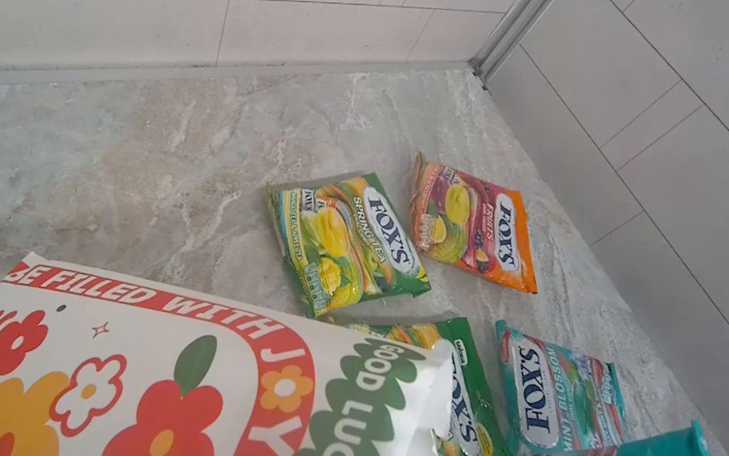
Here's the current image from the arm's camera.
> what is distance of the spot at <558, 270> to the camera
64.4 centimetres
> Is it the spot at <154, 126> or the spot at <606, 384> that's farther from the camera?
The spot at <606, 384>
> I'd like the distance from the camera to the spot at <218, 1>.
52.4 centimetres
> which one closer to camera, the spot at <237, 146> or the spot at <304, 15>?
The spot at <237, 146>
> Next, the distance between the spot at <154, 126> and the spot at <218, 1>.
15.7 centimetres
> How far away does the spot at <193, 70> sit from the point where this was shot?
54.4 centimetres
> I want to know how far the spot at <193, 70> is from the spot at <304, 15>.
15.8 centimetres
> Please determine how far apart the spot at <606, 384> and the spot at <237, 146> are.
45.9 centimetres
